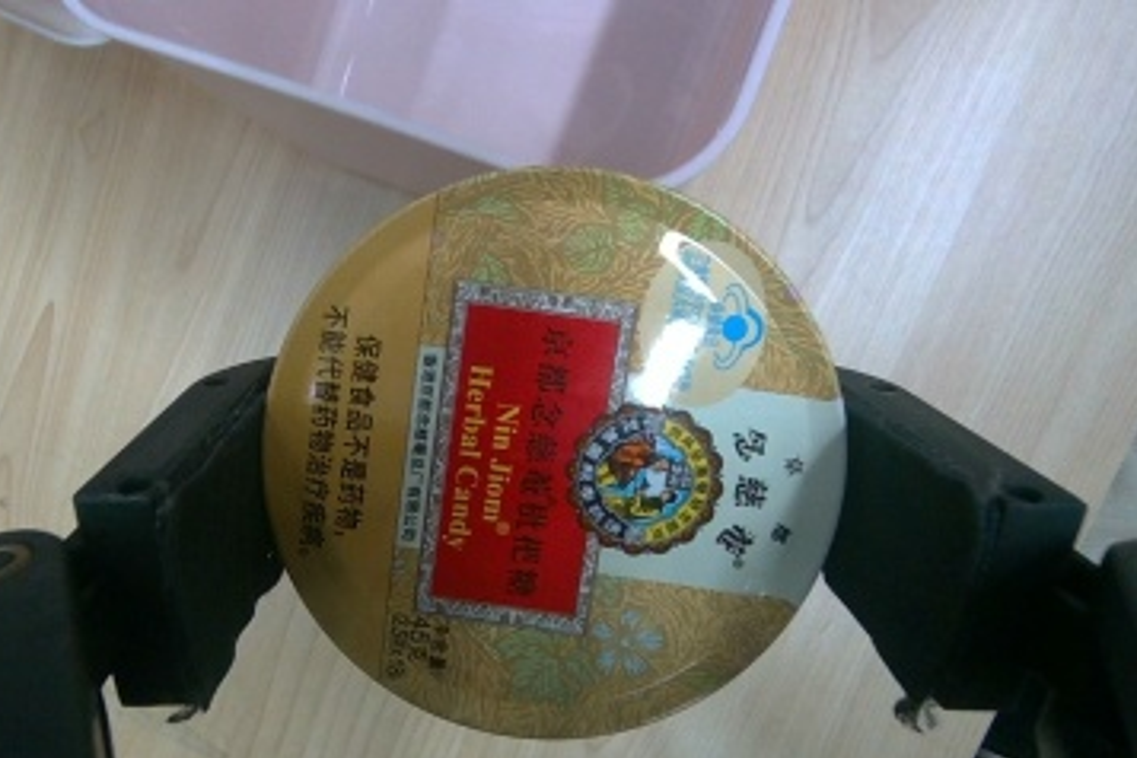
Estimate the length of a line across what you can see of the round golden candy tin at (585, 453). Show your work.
Actual size ≈ 6.9 cm
Edge pixels: (269, 453), (842, 453)
Size in pixels = 842 - 269 = 573 px
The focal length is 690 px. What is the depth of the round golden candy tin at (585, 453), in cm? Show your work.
Depth = focal length × actual size / size in pixels = 690 × 6.9 / 573 = 8.3 cm
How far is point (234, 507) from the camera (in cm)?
7.9
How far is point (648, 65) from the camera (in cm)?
24.7
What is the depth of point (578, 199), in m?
0.078
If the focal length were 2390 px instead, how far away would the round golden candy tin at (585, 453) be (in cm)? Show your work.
Depth = focal length × actual size / size in pixels = 2390 × 6.9 / 573 = 28.8 cm
